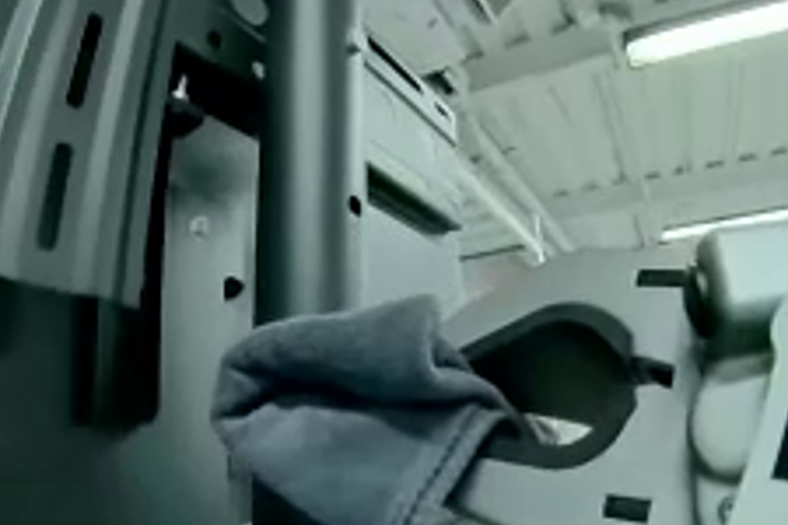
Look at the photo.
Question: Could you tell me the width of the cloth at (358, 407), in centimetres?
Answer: 7.0

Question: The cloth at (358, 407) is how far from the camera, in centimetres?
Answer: 15.2

